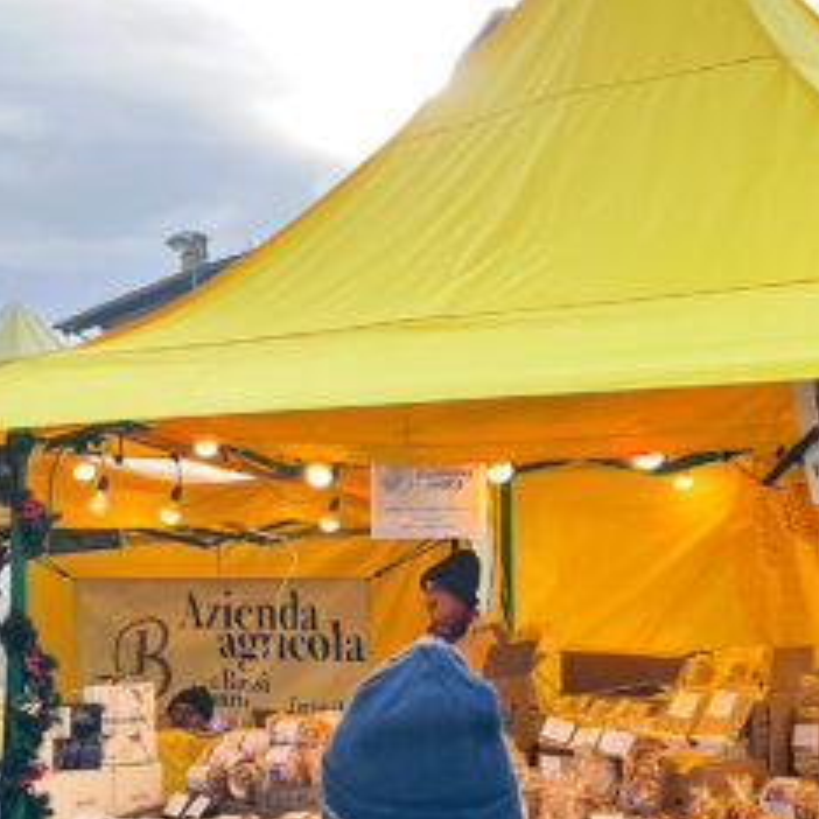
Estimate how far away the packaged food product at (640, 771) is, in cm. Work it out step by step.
Endpoints: (648, 738), (641, 814)
True size ≈ 23.4 cm
Size in pixels = √((648 − 641)² + (814 − 738)²) = 76 px
Focal length ≈ 1650 px
Distance = focal length × true size / size in pixels = 1650 × 23.4 / 76 = 508.0 cm
